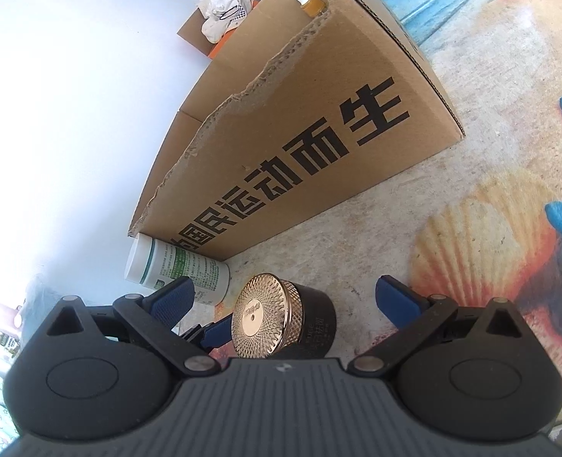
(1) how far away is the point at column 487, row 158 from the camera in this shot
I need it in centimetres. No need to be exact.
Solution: Approximately 12 centimetres.
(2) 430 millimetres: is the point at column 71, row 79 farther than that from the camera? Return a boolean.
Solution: true
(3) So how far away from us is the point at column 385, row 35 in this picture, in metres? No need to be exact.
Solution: Roughly 0.09 metres from the viewpoint.
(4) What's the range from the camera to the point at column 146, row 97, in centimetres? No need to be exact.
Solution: That's 107 centimetres.
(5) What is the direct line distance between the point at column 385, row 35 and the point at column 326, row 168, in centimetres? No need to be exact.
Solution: My estimate is 9 centimetres.
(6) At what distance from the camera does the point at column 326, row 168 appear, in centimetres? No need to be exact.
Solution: About 17 centimetres from the camera.
